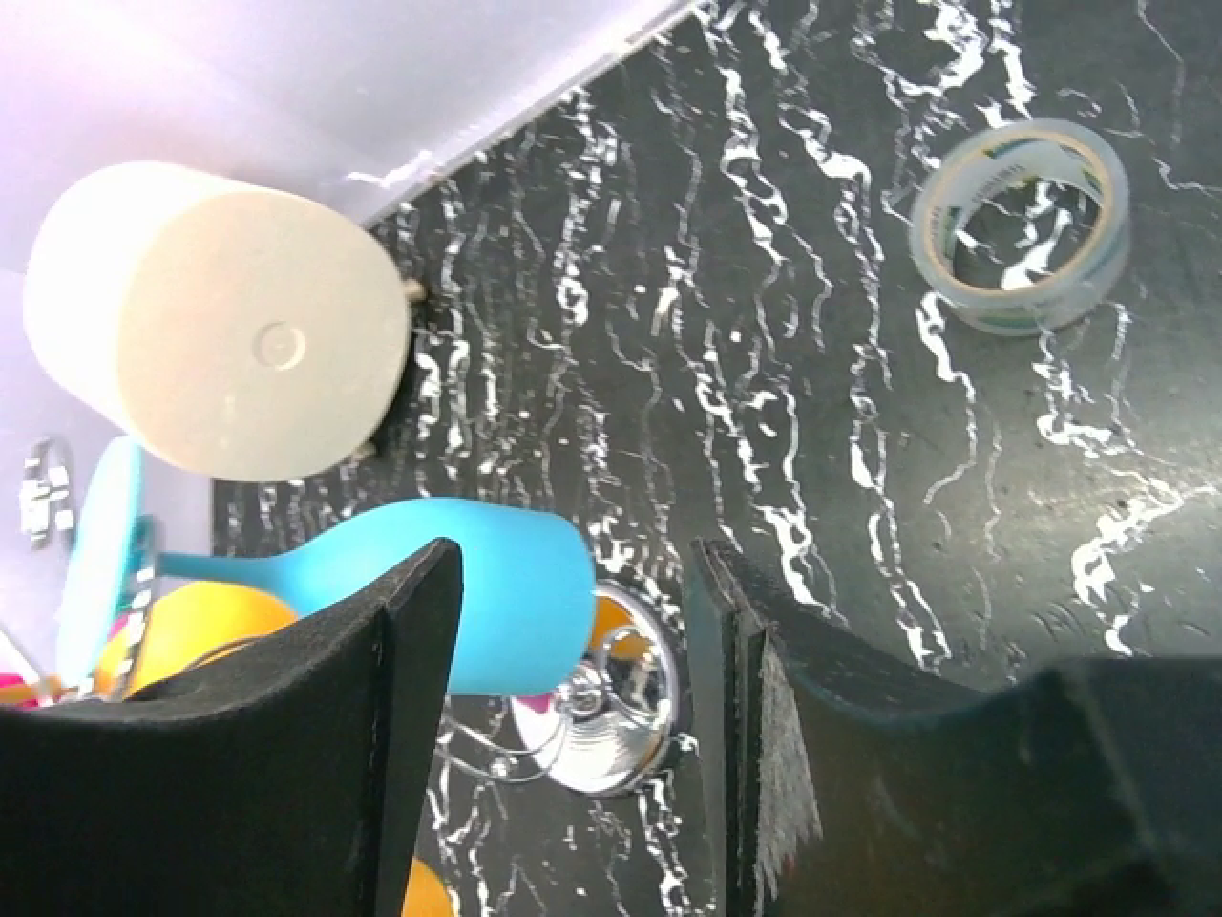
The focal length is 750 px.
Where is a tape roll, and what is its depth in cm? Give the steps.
Location: (1045, 148)
Endpoints: (1002, 128), (1042, 330)
Size in pixels = sqrt((1042 - 1002)^2 + (330 - 128)^2) = 206 px
Real size ≈ 10.0 cm
Distance = focal length * real size / size in pixels = 750 * 10.0 / 206 = 36.4 cm
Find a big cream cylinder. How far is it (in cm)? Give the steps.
Location: (222, 316)
Endpoints: (178, 466), (249, 184)
Size in pixels = sqrt((249 - 178)^2 + (466 - 184)^2) = 291 px
Real size ≈ 20.9 cm
Distance = focal length * real size / size in pixels = 750 * 20.9 / 291 = 53.9 cm
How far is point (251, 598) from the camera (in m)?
0.395
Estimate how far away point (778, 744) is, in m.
0.077
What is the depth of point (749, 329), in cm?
48.6
